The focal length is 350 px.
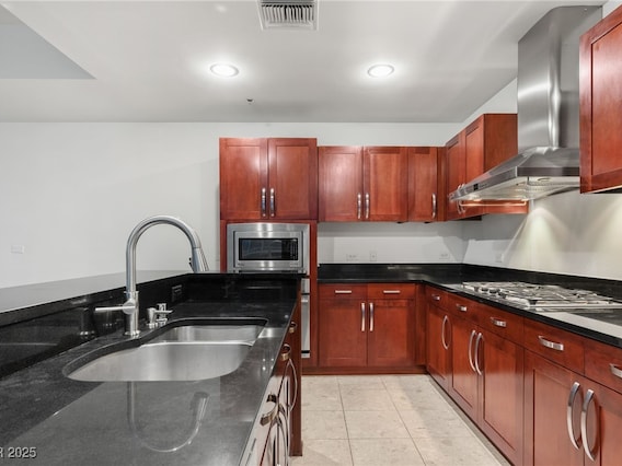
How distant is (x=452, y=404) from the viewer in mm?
2687

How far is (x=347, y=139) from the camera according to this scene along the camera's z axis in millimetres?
3990

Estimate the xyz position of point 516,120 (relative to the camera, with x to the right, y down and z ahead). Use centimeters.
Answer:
(161, -88, 269)

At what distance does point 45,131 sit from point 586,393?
17.1 feet

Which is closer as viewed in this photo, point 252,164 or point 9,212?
point 252,164

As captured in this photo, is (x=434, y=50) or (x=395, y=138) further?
(x=395, y=138)

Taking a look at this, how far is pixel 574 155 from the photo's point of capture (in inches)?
74.4

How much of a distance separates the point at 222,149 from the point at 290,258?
4.12 ft

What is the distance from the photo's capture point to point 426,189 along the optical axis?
355cm

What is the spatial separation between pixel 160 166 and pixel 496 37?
347cm

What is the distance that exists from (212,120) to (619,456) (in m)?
4.10

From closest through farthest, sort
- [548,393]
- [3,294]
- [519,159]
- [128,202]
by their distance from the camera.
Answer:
1. [3,294]
2. [548,393]
3. [519,159]
4. [128,202]

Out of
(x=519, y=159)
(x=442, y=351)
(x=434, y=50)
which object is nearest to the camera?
(x=519, y=159)

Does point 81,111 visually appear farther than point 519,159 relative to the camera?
Yes

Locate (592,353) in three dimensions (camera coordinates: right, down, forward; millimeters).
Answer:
(1059, 454, 1280)

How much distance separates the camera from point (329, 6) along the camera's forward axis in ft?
6.48

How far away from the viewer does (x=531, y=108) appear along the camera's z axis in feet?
7.20

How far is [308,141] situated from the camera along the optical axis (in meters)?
3.45

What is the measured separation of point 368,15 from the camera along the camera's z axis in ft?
6.74

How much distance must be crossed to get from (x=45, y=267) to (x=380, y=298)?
3.73 meters

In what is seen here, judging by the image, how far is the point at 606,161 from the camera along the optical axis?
4.97 feet

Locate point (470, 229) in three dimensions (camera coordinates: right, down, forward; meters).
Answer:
(1.73, -0.04, 3.76)

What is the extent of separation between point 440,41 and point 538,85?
0.67 metres
